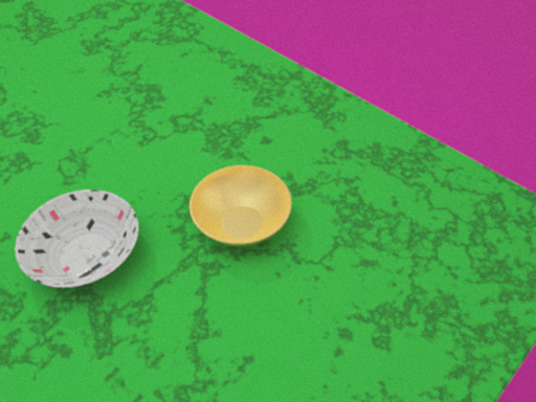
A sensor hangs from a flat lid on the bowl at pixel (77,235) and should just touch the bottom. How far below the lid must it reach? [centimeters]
3.0 centimetres

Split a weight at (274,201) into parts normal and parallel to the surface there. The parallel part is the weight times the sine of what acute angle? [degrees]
46°

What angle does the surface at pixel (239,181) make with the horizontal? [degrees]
50°

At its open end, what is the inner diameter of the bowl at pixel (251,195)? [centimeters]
8.9 centimetres

